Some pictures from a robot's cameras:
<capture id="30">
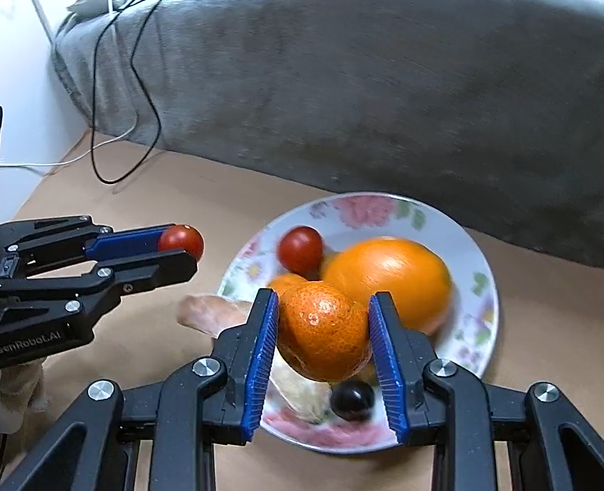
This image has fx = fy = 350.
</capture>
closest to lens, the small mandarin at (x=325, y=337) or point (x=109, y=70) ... small mandarin at (x=325, y=337)
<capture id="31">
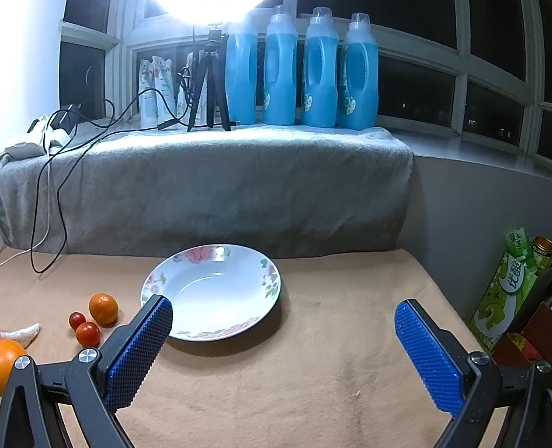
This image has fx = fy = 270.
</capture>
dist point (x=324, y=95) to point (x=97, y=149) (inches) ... 19
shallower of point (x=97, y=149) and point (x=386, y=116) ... point (x=97, y=149)
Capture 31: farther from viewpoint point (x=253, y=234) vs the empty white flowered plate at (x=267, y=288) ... point (x=253, y=234)
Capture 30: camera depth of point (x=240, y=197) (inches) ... 13
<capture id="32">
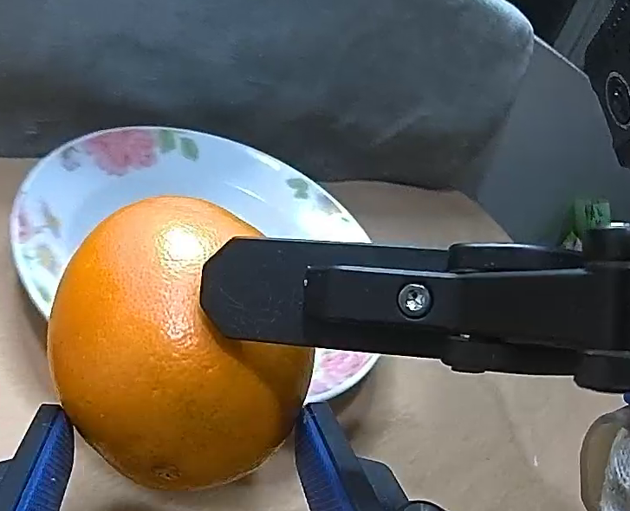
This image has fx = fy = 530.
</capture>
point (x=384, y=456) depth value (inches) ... 9
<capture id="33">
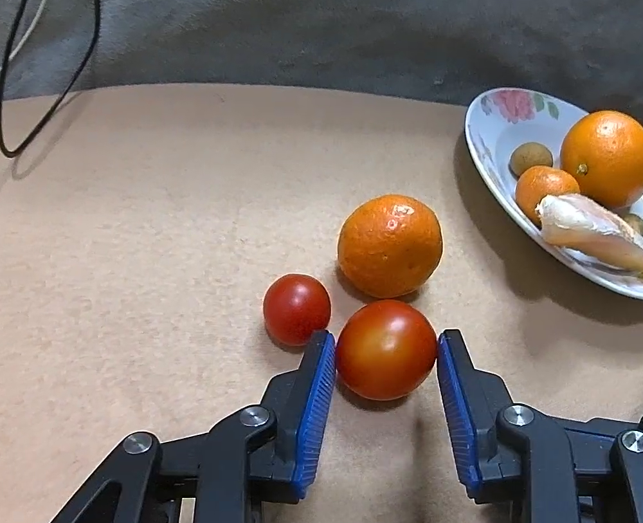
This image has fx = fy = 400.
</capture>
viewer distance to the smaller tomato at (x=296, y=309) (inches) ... 5
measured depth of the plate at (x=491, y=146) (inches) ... 8
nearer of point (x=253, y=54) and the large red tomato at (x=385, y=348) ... large red tomato at (x=385, y=348)
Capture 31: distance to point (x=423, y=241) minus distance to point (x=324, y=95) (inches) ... -4
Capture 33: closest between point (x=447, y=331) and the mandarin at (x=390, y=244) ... point (x=447, y=331)
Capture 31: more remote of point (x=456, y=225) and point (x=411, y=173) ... point (x=456, y=225)
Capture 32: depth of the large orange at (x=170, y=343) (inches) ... 4
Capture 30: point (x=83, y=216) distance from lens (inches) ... 8
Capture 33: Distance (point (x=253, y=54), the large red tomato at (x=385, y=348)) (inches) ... 8
